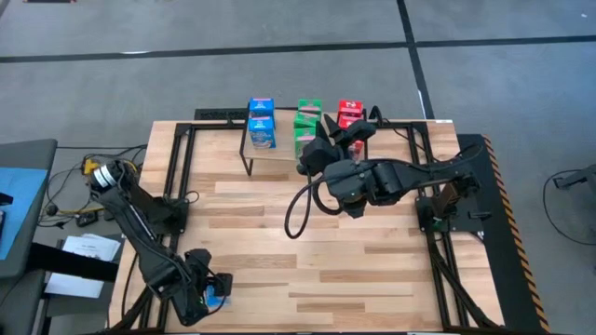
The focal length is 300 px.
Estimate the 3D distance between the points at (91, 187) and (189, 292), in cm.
31.8
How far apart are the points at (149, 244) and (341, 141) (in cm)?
45.1
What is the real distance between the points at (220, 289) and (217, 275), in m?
0.04
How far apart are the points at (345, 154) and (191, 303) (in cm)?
45.6
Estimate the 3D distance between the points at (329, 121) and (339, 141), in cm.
6.0
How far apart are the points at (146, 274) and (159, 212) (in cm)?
30.4
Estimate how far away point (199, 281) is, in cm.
73.2
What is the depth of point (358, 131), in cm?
54.2
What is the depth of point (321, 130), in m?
0.65
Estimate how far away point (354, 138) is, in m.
0.56
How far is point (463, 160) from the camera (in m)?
0.61
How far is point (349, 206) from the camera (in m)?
0.56
